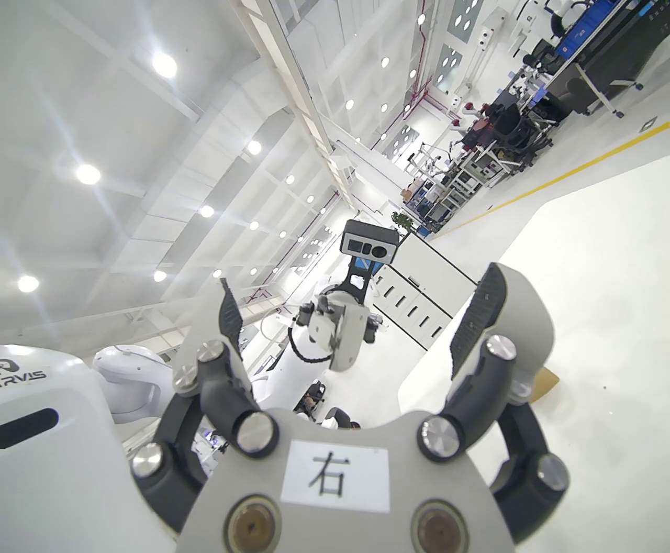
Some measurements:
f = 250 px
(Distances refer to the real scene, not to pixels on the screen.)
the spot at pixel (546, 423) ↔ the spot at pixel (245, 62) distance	189.6 inches
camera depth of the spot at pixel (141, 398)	18.3 inches
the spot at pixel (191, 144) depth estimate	131.5 inches
